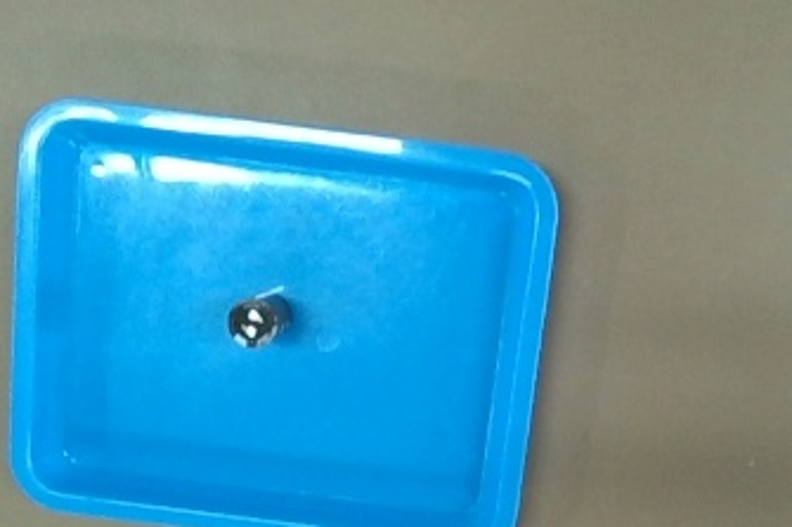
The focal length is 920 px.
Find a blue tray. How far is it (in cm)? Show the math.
Pixel: (367, 428)
Edge pixels: (15, 297), (538, 364)
Span in the image = √((538 - 15)² + (364 - 297)²) = 527 px
Physical span ≈ 33.4 cm
Depth = focal length × physical span / span in the image = 920 × 33.4 / 527 = 58.3 cm
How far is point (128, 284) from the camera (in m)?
0.598
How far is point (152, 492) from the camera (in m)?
0.611
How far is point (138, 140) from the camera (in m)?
0.575
